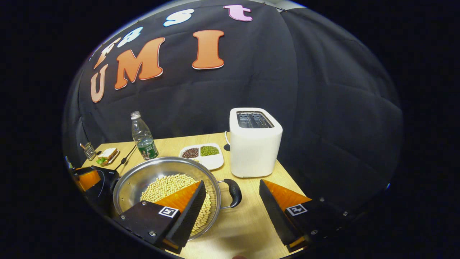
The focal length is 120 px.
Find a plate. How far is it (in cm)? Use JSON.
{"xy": [211, 161], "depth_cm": 33.8}
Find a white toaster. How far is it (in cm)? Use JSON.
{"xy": [256, 130], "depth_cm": 22.7}
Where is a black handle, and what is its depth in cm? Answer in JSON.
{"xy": [237, 201], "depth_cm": 15.8}
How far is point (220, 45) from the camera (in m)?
0.42
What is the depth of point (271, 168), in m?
0.26
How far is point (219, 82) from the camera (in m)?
0.51
